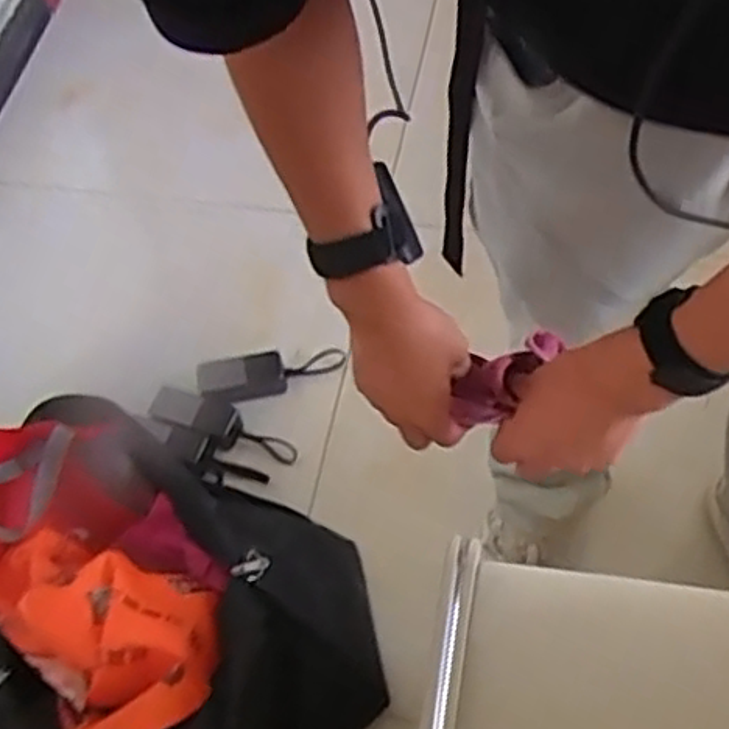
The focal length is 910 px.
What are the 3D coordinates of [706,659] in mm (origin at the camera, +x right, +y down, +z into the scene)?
(300, 259, 786)

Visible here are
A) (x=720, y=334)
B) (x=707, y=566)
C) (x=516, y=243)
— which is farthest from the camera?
(x=707, y=566)

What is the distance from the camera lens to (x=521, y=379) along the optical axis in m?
0.617

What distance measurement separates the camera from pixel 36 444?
1.042 meters

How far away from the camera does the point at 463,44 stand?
624mm

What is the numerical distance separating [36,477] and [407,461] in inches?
19.33

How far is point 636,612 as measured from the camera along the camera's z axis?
0.806 m

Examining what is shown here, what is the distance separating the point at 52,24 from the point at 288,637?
46.83 inches

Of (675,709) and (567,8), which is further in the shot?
(675,709)

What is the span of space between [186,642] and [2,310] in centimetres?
85.2

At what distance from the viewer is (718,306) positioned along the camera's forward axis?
1.524 feet

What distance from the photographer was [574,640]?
807 mm

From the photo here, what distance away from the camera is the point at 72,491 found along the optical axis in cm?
104.9

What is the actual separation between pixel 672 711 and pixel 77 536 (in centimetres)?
70.4

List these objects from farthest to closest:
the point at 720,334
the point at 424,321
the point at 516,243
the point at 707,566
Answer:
the point at 707,566 > the point at 516,243 > the point at 424,321 > the point at 720,334

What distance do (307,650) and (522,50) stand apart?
724mm

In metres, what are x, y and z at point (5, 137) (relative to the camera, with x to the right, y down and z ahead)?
(-0.599, -0.378, 1.542)

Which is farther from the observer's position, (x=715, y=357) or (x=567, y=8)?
(x=567, y=8)

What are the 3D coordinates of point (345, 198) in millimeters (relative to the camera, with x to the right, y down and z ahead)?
(-11, -95, 524)

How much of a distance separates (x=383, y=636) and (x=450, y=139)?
693 mm

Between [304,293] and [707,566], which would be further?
[304,293]

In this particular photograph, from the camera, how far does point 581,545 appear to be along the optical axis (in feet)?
4.060

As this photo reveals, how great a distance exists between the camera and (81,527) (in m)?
1.102
